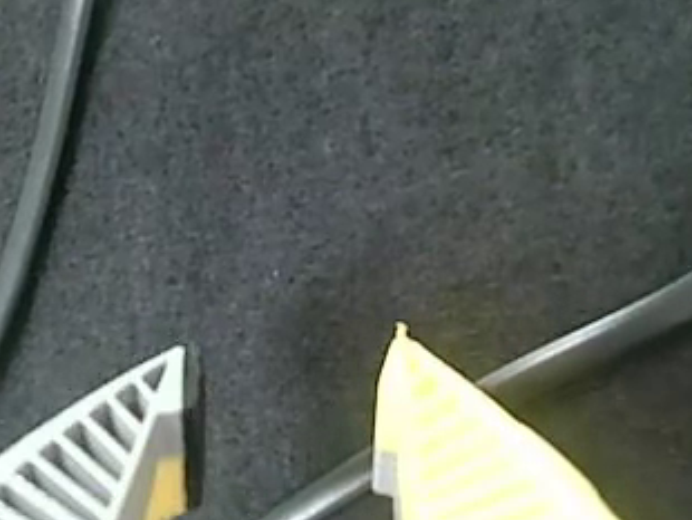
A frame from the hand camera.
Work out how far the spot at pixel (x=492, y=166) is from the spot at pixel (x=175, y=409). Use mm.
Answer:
Around 51 mm, point to point.
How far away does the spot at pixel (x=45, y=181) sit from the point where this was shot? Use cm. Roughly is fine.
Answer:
It's 14 cm away.
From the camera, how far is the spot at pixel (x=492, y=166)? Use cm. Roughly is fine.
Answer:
Roughly 13 cm from the viewpoint.
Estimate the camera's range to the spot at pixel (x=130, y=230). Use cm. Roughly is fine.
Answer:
Roughly 14 cm.
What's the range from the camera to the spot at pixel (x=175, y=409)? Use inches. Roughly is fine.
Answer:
The camera is 4 in from the spot at pixel (x=175, y=409).
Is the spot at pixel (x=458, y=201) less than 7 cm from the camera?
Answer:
No.
